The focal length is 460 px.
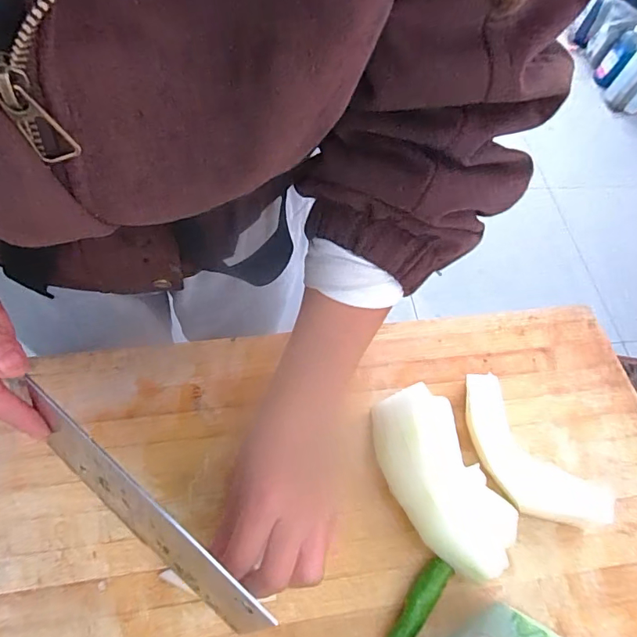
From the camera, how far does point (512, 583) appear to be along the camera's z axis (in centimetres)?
32.9

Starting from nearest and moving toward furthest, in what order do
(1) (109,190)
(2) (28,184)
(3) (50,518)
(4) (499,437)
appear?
1. (2) (28,184)
2. (1) (109,190)
3. (3) (50,518)
4. (4) (499,437)

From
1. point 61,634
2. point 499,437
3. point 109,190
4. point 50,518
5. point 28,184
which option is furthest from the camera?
point 499,437

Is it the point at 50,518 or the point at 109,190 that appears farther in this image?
the point at 50,518

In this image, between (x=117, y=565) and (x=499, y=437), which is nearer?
(x=117, y=565)

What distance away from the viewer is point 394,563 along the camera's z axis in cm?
32.4

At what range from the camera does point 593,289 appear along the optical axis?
4.465 ft

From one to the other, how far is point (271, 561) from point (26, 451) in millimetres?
202

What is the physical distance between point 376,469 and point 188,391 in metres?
0.159

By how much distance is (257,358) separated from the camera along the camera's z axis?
0.386 meters

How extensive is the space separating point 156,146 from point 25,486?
273 millimetres

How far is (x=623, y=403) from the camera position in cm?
41.2

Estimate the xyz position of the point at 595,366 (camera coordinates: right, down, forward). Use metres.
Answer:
(0.239, 0.043, 0.424)

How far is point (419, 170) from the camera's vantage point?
9.32 inches

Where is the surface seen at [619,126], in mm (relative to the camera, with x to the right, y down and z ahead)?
(1153, -740, 1930)

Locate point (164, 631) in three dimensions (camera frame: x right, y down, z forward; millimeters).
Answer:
(-99, 202, 280)

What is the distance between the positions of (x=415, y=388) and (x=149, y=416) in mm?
205

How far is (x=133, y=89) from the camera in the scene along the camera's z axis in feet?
0.490

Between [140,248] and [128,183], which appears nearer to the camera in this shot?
[128,183]

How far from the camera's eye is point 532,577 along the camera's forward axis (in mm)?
333

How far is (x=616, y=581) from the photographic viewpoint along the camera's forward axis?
1.117 feet

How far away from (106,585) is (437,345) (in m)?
0.314

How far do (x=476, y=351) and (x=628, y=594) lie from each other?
198 mm
